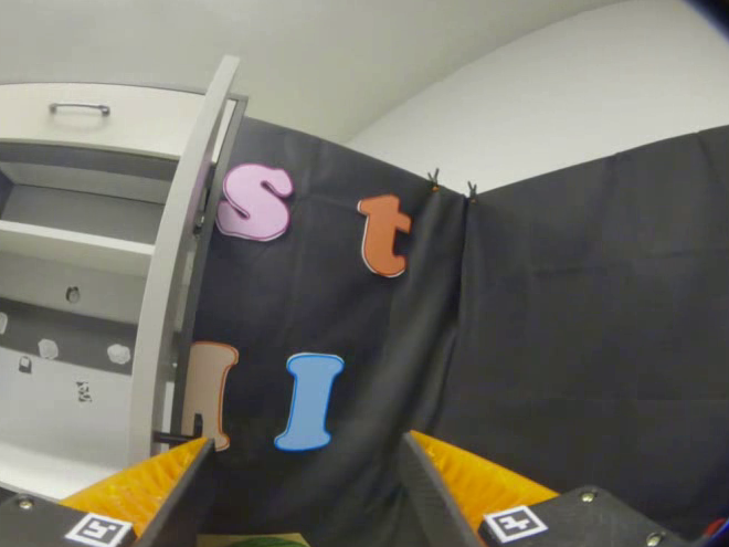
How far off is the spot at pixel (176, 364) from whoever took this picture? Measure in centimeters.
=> The depth is 38.1 centimeters.
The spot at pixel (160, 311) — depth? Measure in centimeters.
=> 19.9 centimeters from the camera.
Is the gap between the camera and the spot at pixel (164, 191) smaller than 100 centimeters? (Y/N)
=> Y
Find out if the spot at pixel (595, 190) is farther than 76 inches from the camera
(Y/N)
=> N
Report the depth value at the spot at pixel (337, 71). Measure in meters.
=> About 1.783 meters.
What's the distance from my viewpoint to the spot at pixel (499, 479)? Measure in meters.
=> The spot at pixel (499, 479) sits about 0.099 meters away.
